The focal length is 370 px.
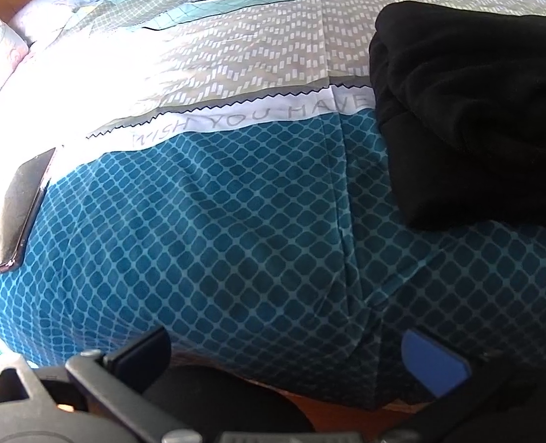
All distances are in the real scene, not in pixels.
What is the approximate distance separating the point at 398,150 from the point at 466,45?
79 mm

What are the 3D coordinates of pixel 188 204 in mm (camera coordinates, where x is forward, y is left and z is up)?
(228, 53, 11)

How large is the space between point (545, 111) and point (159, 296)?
0.226 m

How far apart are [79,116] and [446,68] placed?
390mm

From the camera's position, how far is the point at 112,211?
0.254m

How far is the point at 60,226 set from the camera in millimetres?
258

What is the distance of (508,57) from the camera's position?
164 mm

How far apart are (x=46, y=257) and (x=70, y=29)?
700 mm

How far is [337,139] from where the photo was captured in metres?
0.243

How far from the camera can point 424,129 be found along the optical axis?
0.549 ft

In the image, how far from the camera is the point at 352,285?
175mm

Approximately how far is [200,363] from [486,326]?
16.3cm

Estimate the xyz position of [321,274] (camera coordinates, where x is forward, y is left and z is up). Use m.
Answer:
(0.180, -0.024, -0.026)

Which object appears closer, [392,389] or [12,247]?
[392,389]

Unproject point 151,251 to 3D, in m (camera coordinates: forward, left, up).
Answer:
(0.217, 0.074, -0.017)

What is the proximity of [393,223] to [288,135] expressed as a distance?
10.7 cm

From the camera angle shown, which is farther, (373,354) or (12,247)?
(12,247)

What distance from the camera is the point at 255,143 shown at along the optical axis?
0.259m

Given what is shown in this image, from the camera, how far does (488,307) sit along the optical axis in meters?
0.159

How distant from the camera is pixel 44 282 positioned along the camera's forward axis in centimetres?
23.3

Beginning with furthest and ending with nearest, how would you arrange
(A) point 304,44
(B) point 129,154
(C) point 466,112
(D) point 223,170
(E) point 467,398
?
(A) point 304,44 > (B) point 129,154 > (D) point 223,170 > (C) point 466,112 > (E) point 467,398

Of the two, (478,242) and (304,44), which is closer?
(478,242)

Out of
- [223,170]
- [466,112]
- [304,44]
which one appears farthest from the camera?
[304,44]
